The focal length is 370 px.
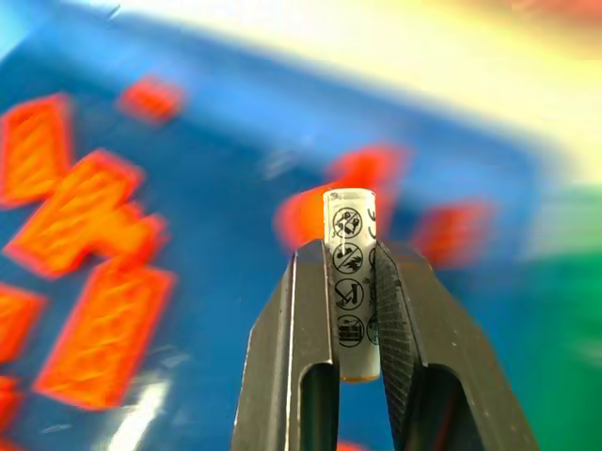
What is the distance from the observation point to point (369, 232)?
94 mm

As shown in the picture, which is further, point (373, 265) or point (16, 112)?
point (16, 112)

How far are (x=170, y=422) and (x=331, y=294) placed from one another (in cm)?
12.5

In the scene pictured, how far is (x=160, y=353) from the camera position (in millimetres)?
165

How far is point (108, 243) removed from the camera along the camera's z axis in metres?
0.19

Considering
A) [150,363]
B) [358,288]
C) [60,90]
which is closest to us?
[358,288]

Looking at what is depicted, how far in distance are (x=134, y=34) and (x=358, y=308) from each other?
23.8 centimetres

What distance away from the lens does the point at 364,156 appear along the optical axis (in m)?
0.19

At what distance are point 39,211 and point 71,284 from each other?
0.155 feet

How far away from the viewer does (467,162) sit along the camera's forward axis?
0.18 m

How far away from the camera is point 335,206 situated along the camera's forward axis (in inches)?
3.78

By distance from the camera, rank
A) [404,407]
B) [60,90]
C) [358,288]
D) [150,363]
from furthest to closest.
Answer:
1. [60,90]
2. [150,363]
3. [358,288]
4. [404,407]

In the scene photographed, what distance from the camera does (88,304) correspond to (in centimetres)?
17.4

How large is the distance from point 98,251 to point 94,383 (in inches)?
2.46

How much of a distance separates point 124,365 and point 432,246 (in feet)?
0.49

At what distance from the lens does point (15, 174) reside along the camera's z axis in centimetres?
20.3

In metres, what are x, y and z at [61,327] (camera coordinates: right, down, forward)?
(-0.109, 0.047, 0.171)

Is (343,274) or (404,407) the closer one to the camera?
(404,407)

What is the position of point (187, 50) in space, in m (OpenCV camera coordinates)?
(-0.068, -0.110, 0.230)

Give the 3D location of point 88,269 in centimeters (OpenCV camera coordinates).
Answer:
(-10.2, 2.2, 18.1)

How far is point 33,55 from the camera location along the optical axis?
0.24 m

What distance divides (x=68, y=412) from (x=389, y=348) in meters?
0.15

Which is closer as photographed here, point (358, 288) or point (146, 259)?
point (358, 288)
